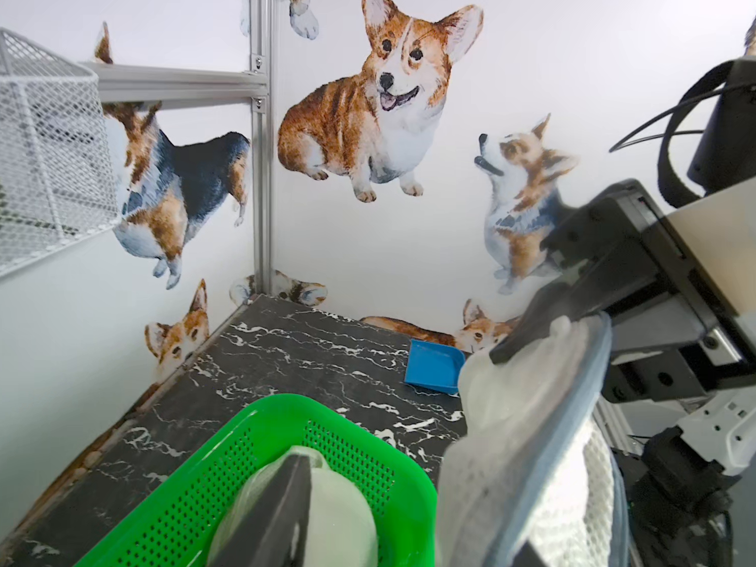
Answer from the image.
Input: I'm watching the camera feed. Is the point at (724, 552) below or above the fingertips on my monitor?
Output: In the shot, the point at (724, 552) is below the fingertips.
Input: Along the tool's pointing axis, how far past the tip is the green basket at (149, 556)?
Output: It's 11.6 centimeters.
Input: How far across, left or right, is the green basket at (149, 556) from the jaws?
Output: 22.0 centimeters to the left, more or less.
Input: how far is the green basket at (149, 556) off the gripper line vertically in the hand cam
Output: 27.9 centimeters down in the tool frame.
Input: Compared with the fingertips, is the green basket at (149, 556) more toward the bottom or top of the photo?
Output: The green basket at (149, 556) is nearer the bottom of the photo than the fingertips.
